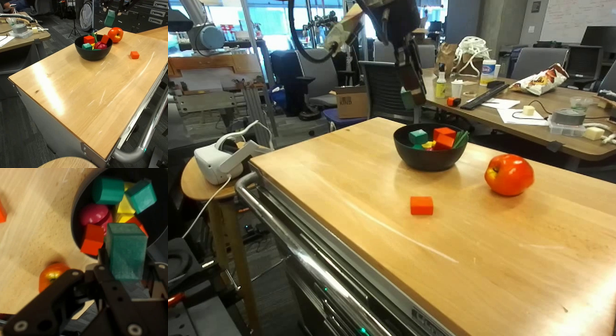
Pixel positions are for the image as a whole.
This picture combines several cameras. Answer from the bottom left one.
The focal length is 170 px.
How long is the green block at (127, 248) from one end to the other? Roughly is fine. My estimate is 54 millimeters.
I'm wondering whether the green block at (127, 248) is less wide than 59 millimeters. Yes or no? Yes.
